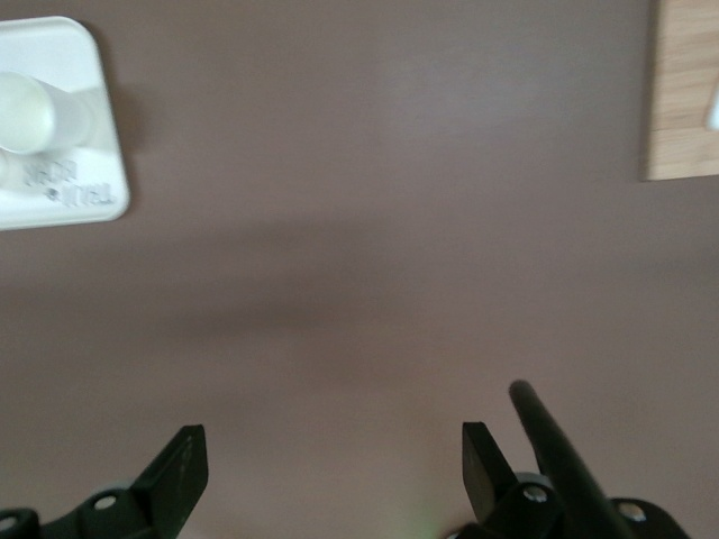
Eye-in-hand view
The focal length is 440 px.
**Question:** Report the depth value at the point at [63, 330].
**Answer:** 56.7 centimeters

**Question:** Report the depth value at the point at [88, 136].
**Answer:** 50.3 centimeters

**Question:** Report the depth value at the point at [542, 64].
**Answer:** 47.3 centimeters

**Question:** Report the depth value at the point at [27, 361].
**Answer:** 57.9 centimeters

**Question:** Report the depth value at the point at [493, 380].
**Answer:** 56.7 centimeters

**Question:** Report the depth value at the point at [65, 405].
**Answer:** 59.5 centimeters

